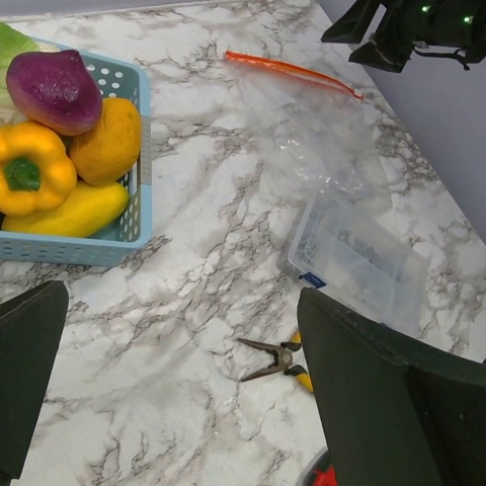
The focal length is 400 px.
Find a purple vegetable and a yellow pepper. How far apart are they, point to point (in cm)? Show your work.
Purple vegetable: pixel (52, 86), depth: about 29.2 cm
Yellow pepper: pixel (22, 166), depth: about 30.2 cm
Gap in the image plane: about 6.3 cm
Depth gap = 30.2 - 29.2 = 1.0 cm
Total distance = sqrt(gap in the image plane^2 + depth gap^2) = sqrt(6.3^2 + 1.0^2) = 6.4 cm
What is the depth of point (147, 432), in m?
0.38
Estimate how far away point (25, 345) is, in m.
0.11
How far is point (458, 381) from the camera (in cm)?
6.3
